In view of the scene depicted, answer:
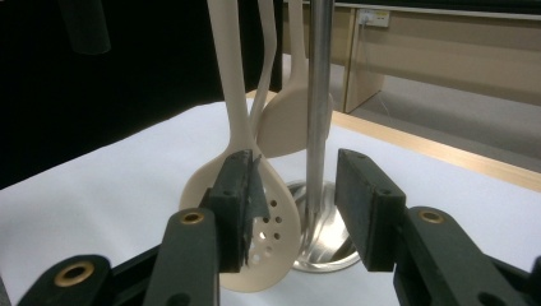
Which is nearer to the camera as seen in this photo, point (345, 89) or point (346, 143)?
point (346, 143)

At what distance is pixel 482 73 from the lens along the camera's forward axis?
1.324m

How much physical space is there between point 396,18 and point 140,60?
1.342 meters

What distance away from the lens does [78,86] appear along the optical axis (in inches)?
19.27

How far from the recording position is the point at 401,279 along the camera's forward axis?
0.069 m

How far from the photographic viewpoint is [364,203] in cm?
7.8

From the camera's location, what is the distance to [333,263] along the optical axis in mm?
292

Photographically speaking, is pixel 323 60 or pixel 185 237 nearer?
pixel 185 237

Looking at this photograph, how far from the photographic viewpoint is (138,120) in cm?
59.5

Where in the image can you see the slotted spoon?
[255, 249]

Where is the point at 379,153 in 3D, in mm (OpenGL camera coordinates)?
(183, -2, -461)

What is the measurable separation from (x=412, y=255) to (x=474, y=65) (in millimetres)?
1651

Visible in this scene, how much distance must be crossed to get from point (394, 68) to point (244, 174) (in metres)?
1.694

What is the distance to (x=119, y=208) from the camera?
36.7cm

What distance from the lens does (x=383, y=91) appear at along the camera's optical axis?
7.064 ft

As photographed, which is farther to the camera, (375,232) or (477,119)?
(477,119)

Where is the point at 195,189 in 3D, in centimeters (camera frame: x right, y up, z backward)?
(-5.5, -2.7, -20.6)

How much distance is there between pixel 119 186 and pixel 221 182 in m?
0.380
